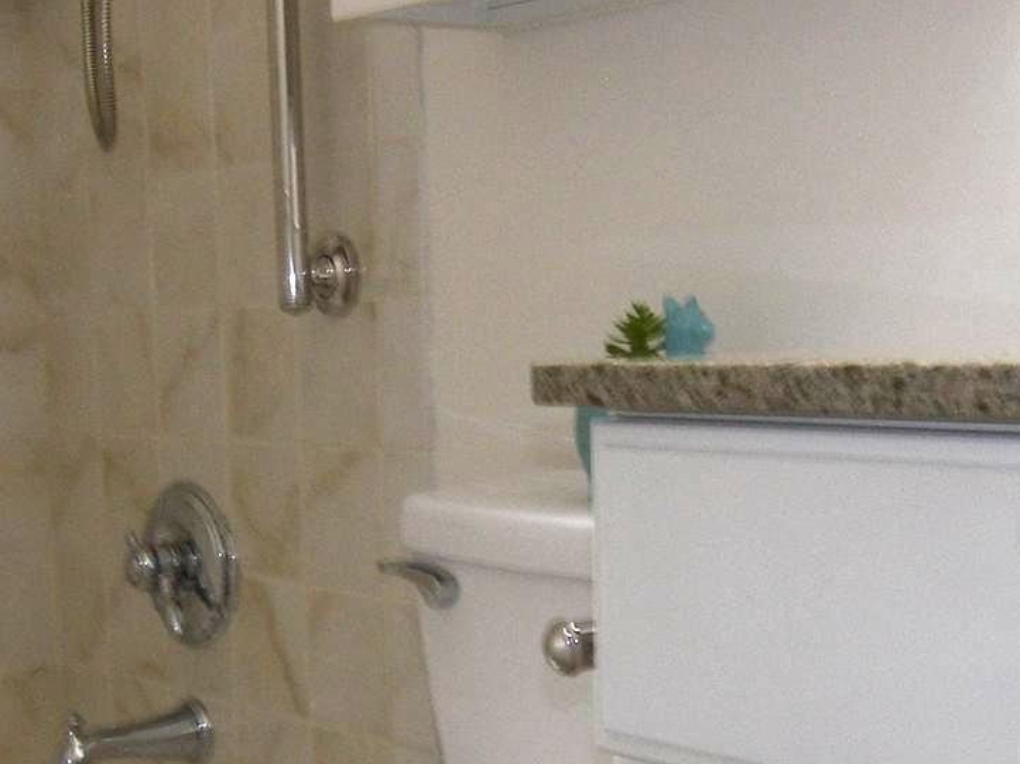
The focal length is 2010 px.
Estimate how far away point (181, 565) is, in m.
2.283
